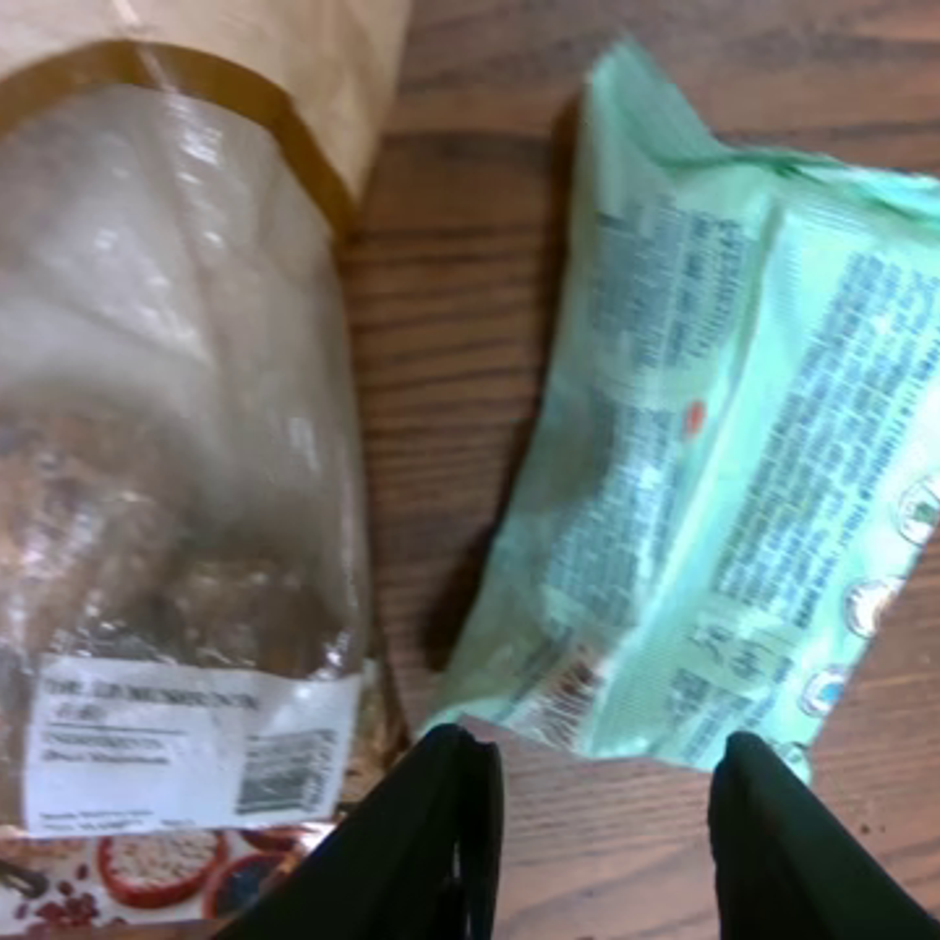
To face the soft teal plastic packet at (x=805, y=296) head-on, the hand should translate 3.1 cm to the right and 4.1 cm up.
For the fingertips to be even with the soft teal plastic packet at (x=805, y=296), the arm must advance 4.9 cm.
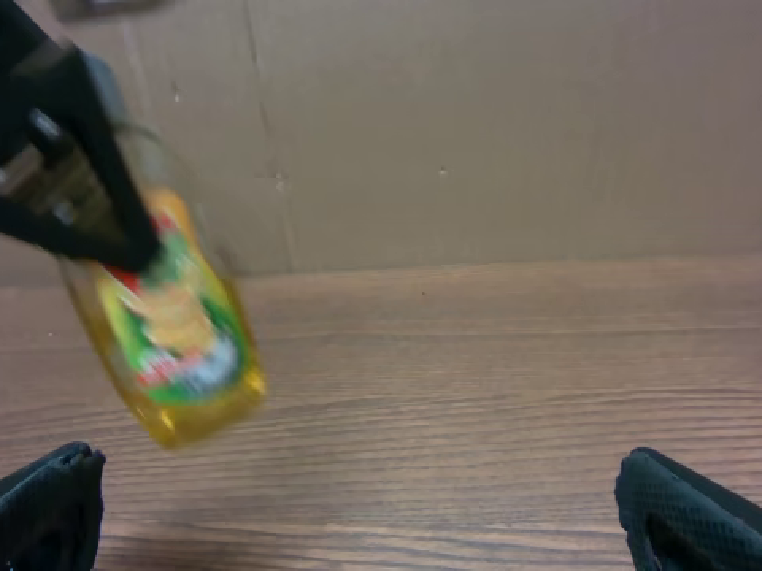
For the fingertips to be even with the bottle at (x=161, y=314), the arm must advance 11.6 cm.
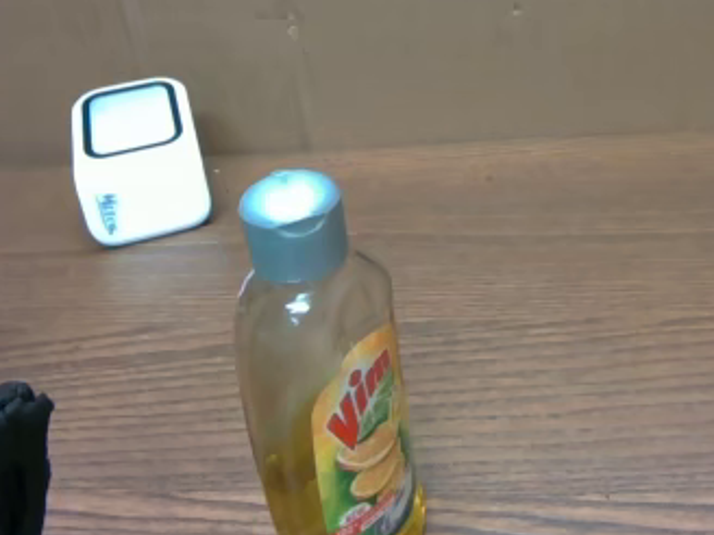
For the fingertips to be even with the bottle at (x=323, y=386), the arm must advance 9.9 cm.
